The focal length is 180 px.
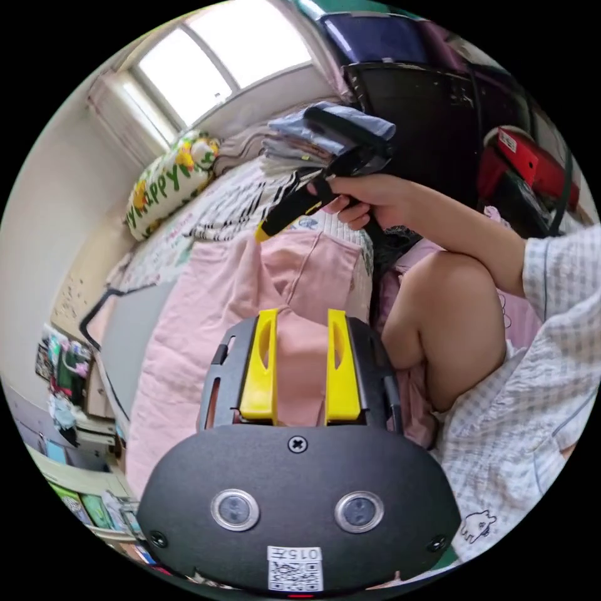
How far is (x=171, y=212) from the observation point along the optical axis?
118.0 centimetres

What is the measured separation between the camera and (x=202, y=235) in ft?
1.681

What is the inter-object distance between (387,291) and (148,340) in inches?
28.98

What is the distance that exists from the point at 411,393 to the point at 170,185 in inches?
74.52

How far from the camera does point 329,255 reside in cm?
30.4

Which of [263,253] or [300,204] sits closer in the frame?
[300,204]

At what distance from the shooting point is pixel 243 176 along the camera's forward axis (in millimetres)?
774

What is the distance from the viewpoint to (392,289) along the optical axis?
544 millimetres

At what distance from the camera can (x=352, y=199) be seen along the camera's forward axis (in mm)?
174

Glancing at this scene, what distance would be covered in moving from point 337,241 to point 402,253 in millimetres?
401

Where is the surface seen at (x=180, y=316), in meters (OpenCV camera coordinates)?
(-0.256, 0.020, 0.313)

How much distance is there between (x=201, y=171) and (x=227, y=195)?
34.22 inches

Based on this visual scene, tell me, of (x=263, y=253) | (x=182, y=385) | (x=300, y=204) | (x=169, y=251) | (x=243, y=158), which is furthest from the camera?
(x=243, y=158)

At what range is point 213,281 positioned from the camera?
306 mm

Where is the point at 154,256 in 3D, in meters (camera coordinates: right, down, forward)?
(-0.886, -0.300, 0.790)

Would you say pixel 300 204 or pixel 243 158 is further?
pixel 243 158

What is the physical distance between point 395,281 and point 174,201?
67.25 inches

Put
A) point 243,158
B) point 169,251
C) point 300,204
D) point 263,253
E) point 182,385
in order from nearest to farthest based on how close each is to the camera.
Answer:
1. point 300,204
2. point 182,385
3. point 263,253
4. point 169,251
5. point 243,158

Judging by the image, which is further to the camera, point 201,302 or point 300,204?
point 201,302

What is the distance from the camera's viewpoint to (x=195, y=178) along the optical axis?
986mm

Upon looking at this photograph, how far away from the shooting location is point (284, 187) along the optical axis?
47.3 cm

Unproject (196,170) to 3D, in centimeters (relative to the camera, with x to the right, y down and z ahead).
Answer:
(-82.6, -104.7, 95.0)

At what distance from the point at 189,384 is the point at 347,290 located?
1.000ft
